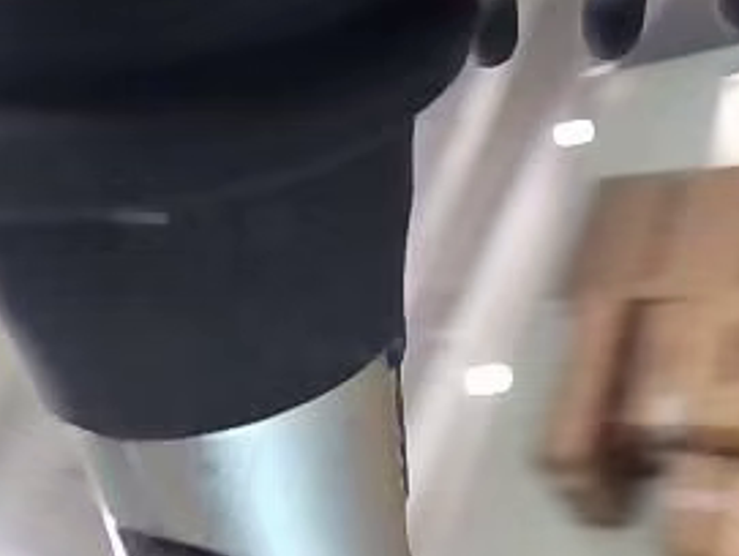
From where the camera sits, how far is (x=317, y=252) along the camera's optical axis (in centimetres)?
7.2

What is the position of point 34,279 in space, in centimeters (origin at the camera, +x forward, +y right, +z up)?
(7.1, -2.6, 0.0)

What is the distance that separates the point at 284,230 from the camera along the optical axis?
0.07m

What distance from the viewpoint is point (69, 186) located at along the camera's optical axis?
58 millimetres

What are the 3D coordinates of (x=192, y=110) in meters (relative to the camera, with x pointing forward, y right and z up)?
(0.055, -0.011, 0.011)

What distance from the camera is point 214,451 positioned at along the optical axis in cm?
8.6

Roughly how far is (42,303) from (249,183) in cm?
2.3

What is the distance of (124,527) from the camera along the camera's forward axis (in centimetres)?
9.9

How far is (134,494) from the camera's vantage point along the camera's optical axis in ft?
0.30

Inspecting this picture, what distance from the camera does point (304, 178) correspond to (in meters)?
0.07

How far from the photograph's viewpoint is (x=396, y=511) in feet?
0.35

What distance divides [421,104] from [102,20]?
2.5cm

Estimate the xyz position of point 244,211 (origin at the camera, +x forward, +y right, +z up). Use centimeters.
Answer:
(6.6, -0.9, 0.5)

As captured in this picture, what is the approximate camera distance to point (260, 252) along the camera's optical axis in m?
0.07
